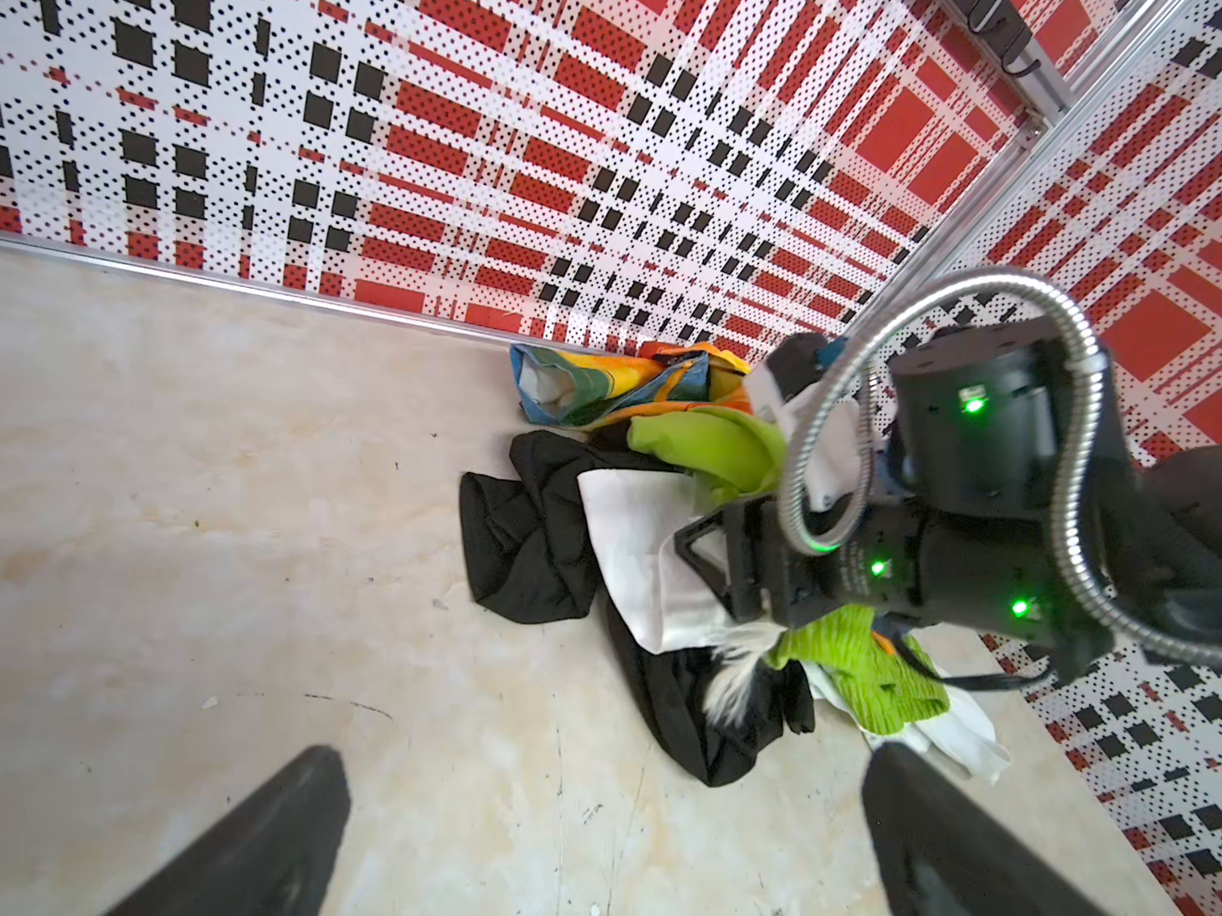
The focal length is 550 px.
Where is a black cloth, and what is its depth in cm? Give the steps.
Position in the image: (531, 567)
Edge pixels: (488, 607), (584, 444)
Apparent size = √((584 − 488)² + (607 − 444)²) = 189 px
True size ≈ 14.6 cm
Distance = focal length × true size ÷ apparent size = 550 × 14.6 ÷ 189 = 42.5 cm
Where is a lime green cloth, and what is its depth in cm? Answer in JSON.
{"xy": [893, 698], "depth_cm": 43.5}
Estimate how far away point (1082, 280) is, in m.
0.654
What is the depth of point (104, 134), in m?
0.390
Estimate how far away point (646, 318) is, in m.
0.721
